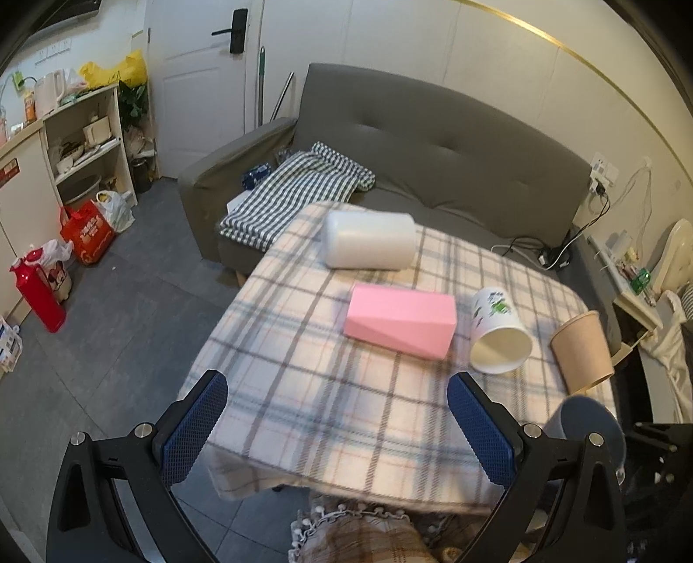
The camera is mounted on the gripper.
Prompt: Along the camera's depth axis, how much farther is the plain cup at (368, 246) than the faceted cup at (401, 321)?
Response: 7.1cm

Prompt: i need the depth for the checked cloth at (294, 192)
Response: 75.0cm

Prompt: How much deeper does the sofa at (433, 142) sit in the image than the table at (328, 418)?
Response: 61.7cm

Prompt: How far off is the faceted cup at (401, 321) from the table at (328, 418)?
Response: 10.3cm

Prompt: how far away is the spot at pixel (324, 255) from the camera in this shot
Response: 31.0cm

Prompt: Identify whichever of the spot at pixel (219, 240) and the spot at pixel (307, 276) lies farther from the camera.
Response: the spot at pixel (219, 240)

